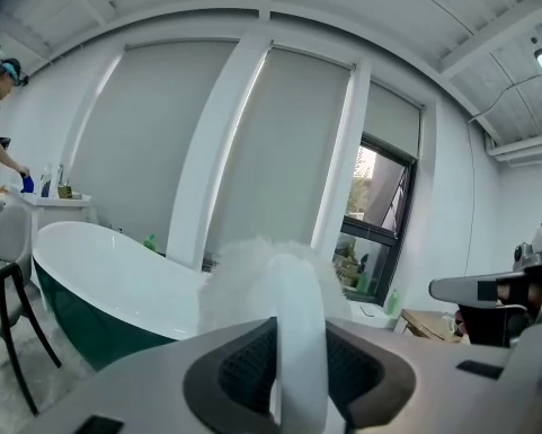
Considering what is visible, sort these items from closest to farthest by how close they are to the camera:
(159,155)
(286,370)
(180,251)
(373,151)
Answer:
(286,370), (180,251), (159,155), (373,151)

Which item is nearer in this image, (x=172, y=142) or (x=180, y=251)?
(x=180, y=251)

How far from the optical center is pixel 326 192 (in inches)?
48.28

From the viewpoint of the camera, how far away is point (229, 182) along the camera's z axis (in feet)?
4.078

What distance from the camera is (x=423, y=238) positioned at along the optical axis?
3.561 feet

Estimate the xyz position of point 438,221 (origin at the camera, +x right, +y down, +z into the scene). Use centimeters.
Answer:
(146.8, 0.0, 108.5)

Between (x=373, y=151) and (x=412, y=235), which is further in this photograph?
(x=373, y=151)

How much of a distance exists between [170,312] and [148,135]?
133.8 cm

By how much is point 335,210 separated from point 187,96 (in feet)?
4.830

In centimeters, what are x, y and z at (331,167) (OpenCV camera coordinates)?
(45.6, -38.8, 123.3)

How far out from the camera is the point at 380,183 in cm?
145.9

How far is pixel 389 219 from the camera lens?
145.5 cm

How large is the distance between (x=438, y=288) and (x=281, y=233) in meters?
1.131

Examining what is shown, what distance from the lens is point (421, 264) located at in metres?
1.067

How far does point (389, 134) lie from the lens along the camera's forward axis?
129.8cm

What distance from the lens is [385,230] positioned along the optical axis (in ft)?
4.300

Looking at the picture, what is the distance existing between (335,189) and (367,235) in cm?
55.7

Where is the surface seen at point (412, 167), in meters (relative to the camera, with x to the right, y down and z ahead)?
(1.379, -0.534, 1.331)

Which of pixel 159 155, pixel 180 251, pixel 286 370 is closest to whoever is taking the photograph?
pixel 286 370

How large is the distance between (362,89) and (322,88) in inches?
13.09

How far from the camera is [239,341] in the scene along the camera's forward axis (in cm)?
7.0

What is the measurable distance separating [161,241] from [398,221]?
203.4 cm

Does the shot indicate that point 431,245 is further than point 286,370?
Yes
